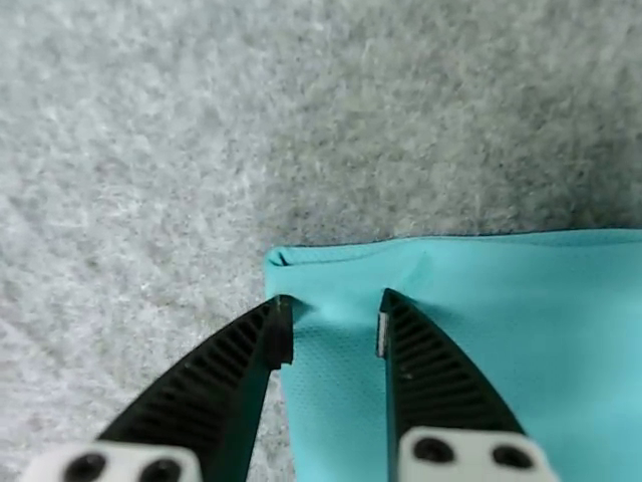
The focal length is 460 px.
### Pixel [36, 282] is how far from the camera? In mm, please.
127mm.

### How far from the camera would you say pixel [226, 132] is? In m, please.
0.108m.

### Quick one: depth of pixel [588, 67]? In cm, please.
10.1cm.

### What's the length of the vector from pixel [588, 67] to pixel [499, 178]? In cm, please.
3.0cm.

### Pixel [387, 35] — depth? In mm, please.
98mm.

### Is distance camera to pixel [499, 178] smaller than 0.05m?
No.

